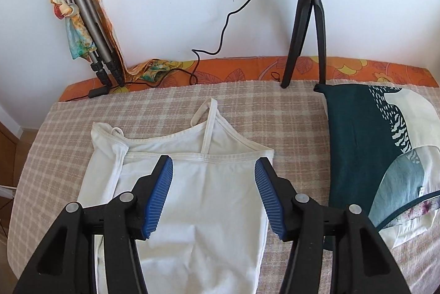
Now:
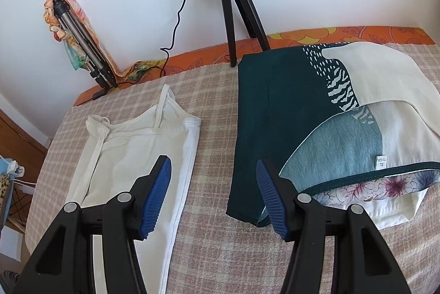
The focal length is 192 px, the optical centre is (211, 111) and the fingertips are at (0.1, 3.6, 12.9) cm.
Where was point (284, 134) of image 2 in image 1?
[370, 173]
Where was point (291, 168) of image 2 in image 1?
[378, 202]
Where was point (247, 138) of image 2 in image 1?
[344, 177]
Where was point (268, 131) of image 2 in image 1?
[359, 170]
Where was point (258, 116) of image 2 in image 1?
[350, 156]
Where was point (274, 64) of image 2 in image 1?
[352, 102]
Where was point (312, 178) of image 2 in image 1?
[390, 208]
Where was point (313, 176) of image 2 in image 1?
[391, 207]
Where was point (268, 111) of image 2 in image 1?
[357, 151]
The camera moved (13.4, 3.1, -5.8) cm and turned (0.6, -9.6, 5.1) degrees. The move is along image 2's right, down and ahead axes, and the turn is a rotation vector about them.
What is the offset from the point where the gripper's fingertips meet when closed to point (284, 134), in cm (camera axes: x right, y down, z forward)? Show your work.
Same point in image 1: (370, 173)
Lens distortion: too large to triangulate
Estimated depth ≈ 17.4 cm
Right of the camera ≈ 6.9 cm
Down from the camera ≈ 2.2 cm
Offset = (right, down, depth) − fingertips = (6.9, 2.2, 17.4) − (0.1, 3.6, 12.9) = (6.8, -1.4, 4.5) cm
Would the fingertips close on that exact spot? no
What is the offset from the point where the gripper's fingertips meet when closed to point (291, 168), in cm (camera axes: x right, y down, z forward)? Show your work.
Same point in image 1: (378, 202)
Lens distortion: too large to triangulate
Estimated depth ≈ 15.2 cm
Right of the camera ≈ 7.0 cm
Down from the camera ≈ 4.9 cm
Offset = (right, down, depth) − fingertips = (7.0, 4.9, 15.2) − (0.1, 3.6, 12.9) = (6.9, 1.3, 2.3) cm
Would the fingertips close on that exact spot? no
